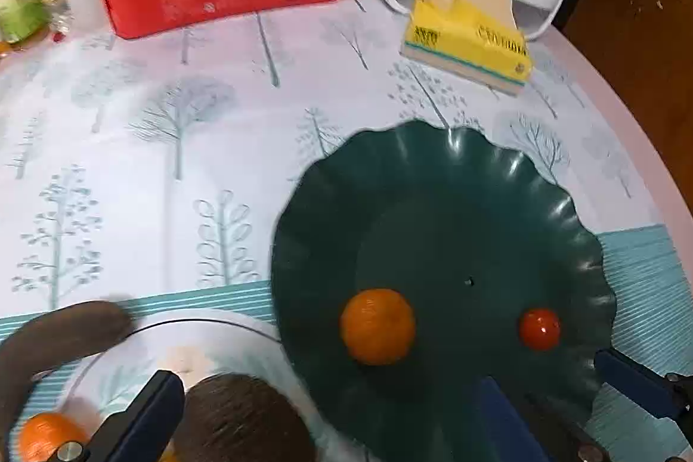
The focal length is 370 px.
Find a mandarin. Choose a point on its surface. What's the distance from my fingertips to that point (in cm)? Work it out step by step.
Where the fingertips would meet: pixel (325, 368), depth ≈ 13.1 cm
Mandarin: pixel (377, 326), depth ≈ 17.6 cm
Ahead = object depth - fingertip depth = 17.6 - 13.1 = 4.5 cm
Right of the fingertips ≈ 2.5 cm
Down from the fingertips ≈ -0.9 cm
Total distance = √(ahead² + right² + down²) = √(4.5² + 2.5² + (-0.9)²) = 5.2 cm
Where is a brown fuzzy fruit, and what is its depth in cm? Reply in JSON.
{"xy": [245, 436], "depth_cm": 13.7}
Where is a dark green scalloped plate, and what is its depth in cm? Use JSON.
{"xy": [448, 204], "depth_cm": 24.6}
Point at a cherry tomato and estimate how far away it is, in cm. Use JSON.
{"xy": [538, 329], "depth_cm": 19.3}
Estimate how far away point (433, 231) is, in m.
0.236
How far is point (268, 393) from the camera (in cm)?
15.1
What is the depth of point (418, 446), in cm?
17.0
